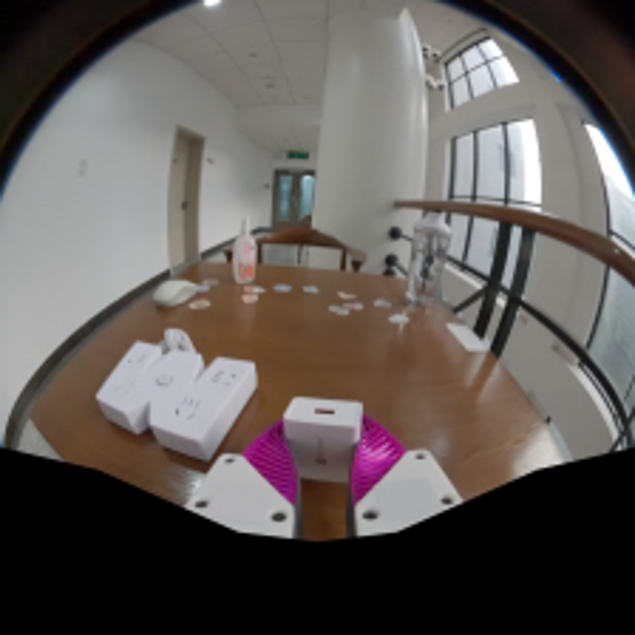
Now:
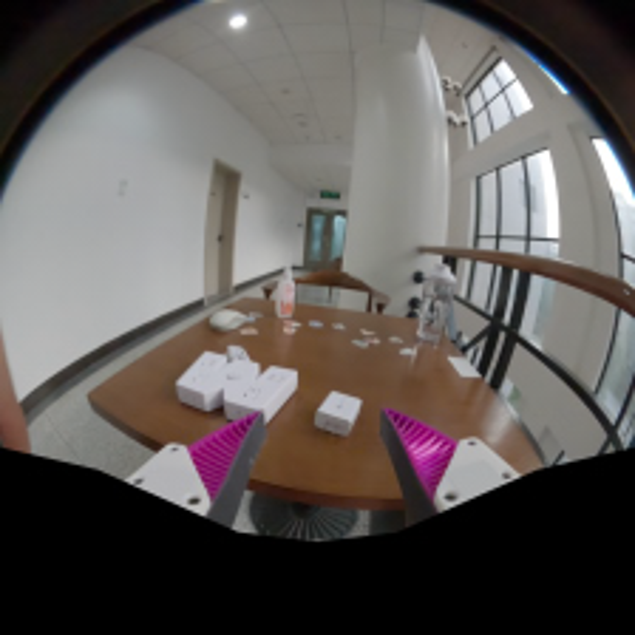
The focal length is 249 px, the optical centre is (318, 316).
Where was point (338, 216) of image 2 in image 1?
[307, 176]
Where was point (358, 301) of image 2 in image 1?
[331, 260]
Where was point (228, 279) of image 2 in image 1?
[194, 246]
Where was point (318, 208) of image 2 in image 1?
[286, 168]
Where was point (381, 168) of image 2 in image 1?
[353, 121]
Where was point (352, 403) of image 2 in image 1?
[339, 408]
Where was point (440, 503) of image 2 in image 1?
on the gripper
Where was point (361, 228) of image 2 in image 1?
[331, 182]
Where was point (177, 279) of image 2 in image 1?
[141, 252]
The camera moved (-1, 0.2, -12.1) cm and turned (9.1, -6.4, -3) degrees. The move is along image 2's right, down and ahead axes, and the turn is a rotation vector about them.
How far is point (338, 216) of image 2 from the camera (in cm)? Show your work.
Same point in image 1: (307, 176)
Lens distortion: too large to triangulate
Estimated depth ≈ 695.8 cm
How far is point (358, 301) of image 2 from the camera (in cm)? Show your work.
Same point in image 1: (331, 260)
Lens distortion: small
Without the rotation = (331, 260) rotated by (-9.1, 6.4, 3) degrees = (360, 301)
Shift in x = 360 - 358 = 2 px, too small to triangulate
Estimated depth ≈ 193.9 cm
